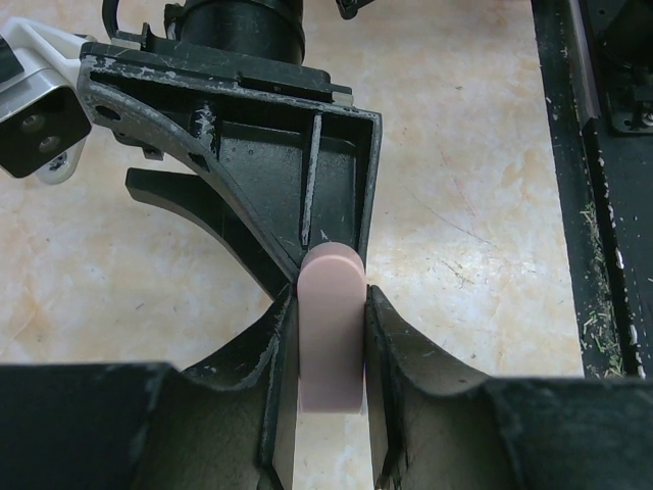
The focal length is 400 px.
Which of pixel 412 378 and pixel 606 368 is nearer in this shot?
pixel 412 378

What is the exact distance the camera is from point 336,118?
0.478 ft

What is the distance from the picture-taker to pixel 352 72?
0.410 metres

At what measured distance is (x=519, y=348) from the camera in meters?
0.314

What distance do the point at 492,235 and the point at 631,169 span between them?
0.149 metres

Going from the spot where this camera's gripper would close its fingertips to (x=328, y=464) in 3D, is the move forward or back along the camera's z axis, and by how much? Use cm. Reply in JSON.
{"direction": "forward", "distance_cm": 13.9}

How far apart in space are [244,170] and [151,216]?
0.250 m

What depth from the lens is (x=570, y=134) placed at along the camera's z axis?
0.399 metres

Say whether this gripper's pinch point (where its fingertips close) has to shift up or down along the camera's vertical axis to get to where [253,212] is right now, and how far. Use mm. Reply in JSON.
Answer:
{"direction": "up", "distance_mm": 31}

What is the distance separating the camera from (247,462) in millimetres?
64

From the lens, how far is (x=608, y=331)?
0.331m

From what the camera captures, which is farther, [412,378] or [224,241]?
[224,241]

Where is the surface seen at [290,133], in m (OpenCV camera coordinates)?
(-0.016, -0.043, 0.152)

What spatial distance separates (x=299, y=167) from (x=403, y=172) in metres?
0.236

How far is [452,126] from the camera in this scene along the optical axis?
386 mm

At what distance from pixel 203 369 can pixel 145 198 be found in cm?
14.5

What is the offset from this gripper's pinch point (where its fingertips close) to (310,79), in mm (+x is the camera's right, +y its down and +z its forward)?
(-9, -83, 4)

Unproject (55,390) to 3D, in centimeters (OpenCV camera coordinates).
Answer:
(-2.3, 1.2, 3.3)

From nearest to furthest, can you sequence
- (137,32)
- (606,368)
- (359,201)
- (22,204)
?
1. (359,201)
2. (606,368)
3. (22,204)
4. (137,32)

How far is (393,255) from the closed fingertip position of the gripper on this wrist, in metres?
0.200

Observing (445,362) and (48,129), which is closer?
(445,362)

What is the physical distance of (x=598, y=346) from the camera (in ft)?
1.072

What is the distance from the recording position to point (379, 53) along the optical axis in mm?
418

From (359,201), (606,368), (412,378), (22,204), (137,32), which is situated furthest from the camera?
(137,32)

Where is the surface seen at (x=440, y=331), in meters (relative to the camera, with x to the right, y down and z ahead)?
(0.087, 0.069, 0.320)

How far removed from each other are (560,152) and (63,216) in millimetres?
476

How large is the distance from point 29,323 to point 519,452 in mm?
401
